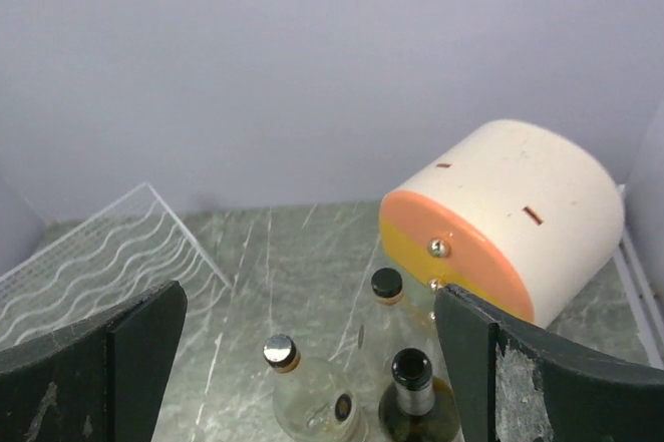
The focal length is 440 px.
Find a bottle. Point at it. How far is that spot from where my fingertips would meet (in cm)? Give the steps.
Where the fingertips would meet: pixel (308, 293), depth ≈ 14.9 cm
Bottle: pixel (316, 403), depth ≈ 41.8 cm
Forward = object depth − fingertip depth = 41.8 − 14.9 = 26.9 cm
Right of the fingertips ≈ -0.3 cm
Down from the fingertips ≈ 14.0 cm
Distance = √(forward² + right² + down²) = √(26.9² + (-0.3)² + 14.0²) = 30.3 cm
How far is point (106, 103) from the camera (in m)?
0.728
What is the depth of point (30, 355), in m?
0.084
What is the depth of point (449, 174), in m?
0.473
